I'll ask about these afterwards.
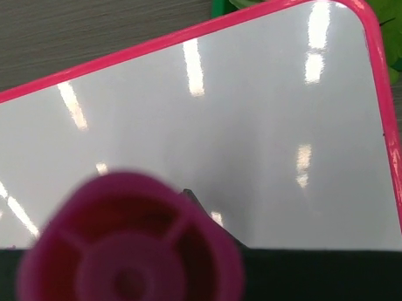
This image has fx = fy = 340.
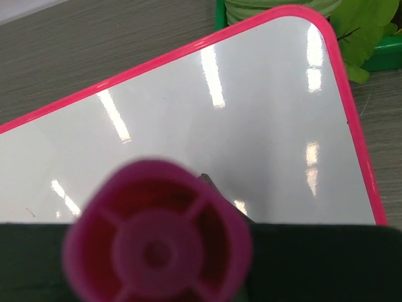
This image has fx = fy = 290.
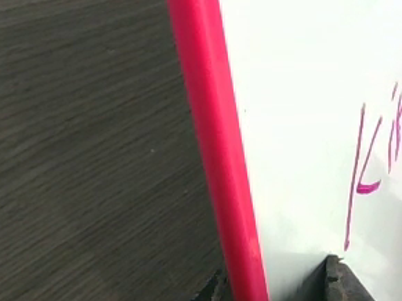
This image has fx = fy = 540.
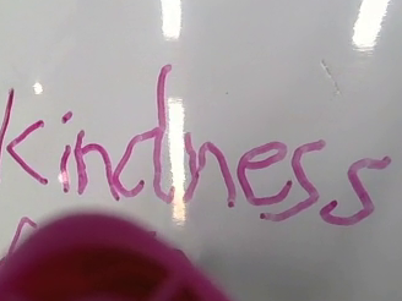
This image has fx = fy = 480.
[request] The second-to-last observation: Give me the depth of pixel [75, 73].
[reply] About 25.7 cm
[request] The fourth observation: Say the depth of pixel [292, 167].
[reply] About 14.8 cm
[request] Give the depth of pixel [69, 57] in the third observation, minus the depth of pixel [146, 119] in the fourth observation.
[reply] 9.3 cm
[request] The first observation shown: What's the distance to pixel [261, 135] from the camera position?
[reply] About 17.2 cm
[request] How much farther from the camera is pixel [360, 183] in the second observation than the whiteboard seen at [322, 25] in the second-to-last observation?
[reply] 5.3 cm
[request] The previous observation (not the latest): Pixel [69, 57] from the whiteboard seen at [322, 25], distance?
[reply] About 16.5 cm
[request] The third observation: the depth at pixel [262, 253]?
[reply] About 11.2 cm
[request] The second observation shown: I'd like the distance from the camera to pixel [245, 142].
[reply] About 17.3 cm
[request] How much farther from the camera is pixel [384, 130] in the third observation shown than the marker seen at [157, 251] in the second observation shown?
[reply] 12.4 cm
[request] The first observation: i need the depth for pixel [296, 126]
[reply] About 16.9 cm
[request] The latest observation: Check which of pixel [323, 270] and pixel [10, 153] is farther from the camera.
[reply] Pixel [10, 153]
